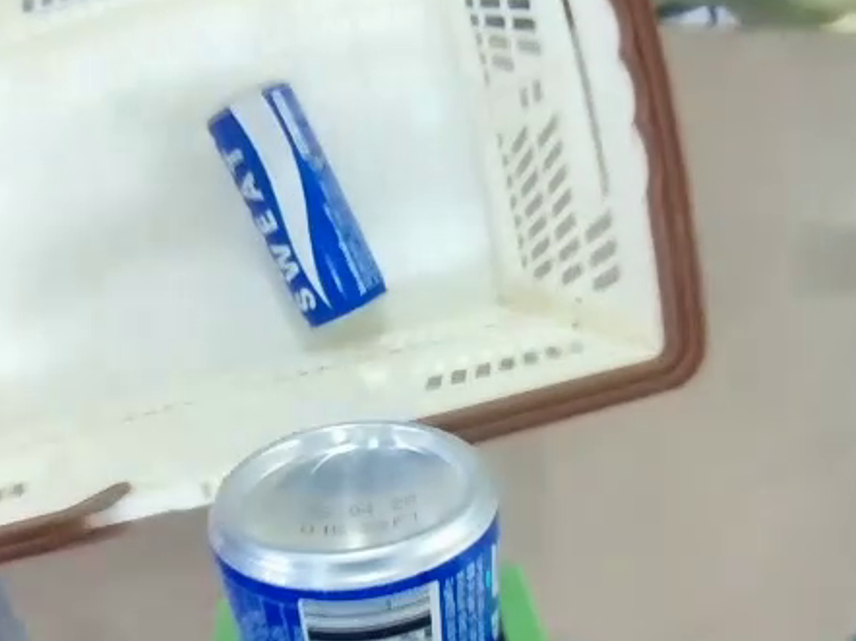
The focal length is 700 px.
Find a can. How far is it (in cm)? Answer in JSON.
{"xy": [351, 535], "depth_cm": 10.6}
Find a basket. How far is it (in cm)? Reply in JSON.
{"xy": [20, 332], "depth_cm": 39.2}
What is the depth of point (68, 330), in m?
0.397
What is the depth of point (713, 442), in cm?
51.4
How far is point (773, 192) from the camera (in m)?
0.475
